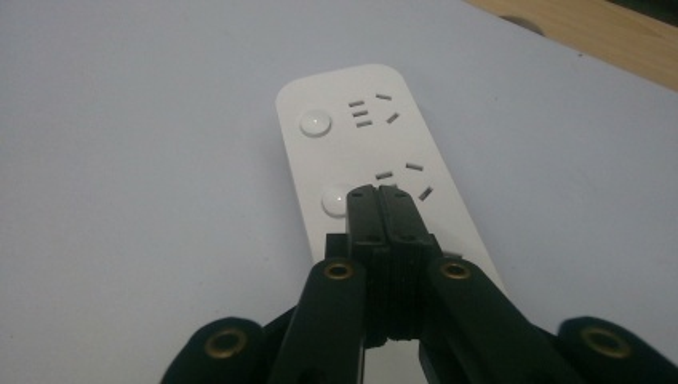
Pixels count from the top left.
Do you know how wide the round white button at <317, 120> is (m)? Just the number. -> 0.014
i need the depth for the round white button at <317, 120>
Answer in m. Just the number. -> 0.164
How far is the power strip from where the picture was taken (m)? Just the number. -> 0.162
